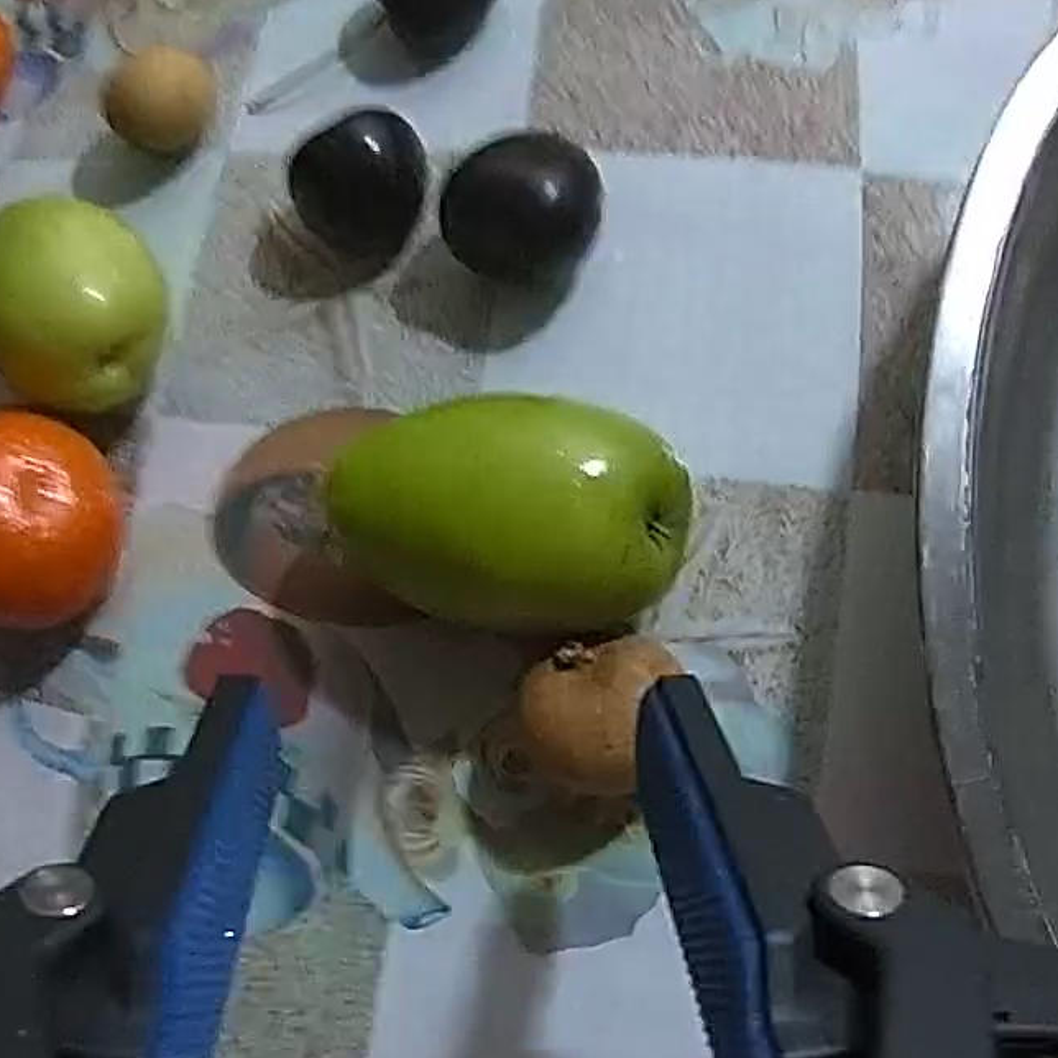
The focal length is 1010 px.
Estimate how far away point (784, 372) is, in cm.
16.8
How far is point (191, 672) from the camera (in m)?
0.18
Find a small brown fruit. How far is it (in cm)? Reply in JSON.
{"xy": [575, 705], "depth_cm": 14.0}
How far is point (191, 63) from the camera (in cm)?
20.2
